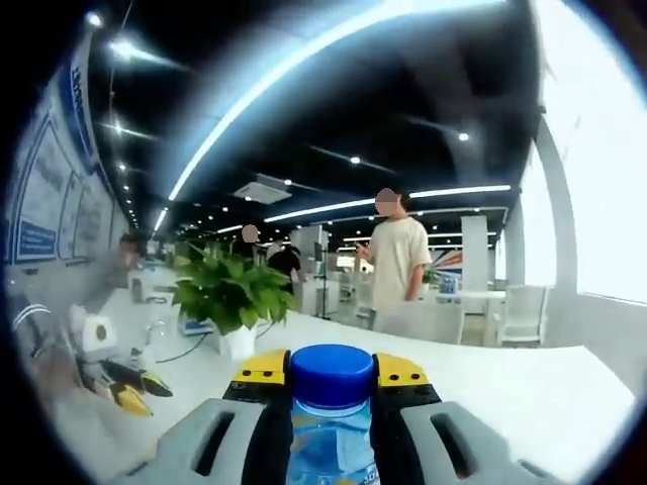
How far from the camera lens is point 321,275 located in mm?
4102

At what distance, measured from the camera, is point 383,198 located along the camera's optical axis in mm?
1558

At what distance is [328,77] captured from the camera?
1722mm

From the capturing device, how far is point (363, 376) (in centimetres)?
7.8

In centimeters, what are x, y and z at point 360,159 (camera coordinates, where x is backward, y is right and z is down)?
(-312.6, 43.7, -139.9)

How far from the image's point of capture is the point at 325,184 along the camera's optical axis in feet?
12.837

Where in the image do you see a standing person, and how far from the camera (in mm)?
[397,266], 1449 mm

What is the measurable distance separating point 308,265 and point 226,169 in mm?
2401

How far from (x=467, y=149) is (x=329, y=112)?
210.0cm

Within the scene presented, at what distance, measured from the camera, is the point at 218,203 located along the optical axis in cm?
461.6

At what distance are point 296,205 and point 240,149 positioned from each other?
205.7cm

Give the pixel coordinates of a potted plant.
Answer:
(229, 293)

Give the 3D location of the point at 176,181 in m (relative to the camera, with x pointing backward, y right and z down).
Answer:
(-3.428, -3.255, -1.401)

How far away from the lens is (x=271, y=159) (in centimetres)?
319.4

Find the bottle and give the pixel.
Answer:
(333, 423)

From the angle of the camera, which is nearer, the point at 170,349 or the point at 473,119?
the point at 170,349

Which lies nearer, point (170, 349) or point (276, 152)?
point (170, 349)

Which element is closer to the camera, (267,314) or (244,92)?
(267,314)

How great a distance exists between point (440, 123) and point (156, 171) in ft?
16.378

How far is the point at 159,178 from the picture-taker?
3.226m
